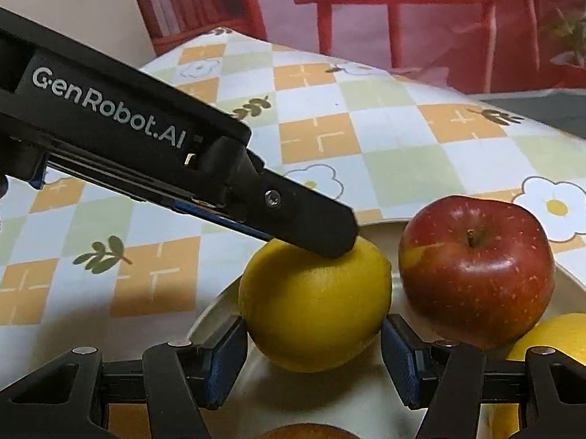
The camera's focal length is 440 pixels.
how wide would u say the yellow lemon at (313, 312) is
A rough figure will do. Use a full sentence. The yellow lemon at (313, 312) has a width of 2 in.
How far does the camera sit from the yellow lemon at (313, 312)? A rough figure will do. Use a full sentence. The camera sees the yellow lemon at (313, 312) at a depth of 5 in.
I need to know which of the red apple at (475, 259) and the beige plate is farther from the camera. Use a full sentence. Between the red apple at (475, 259) and the beige plate, the object deeper in the scene is the beige plate.
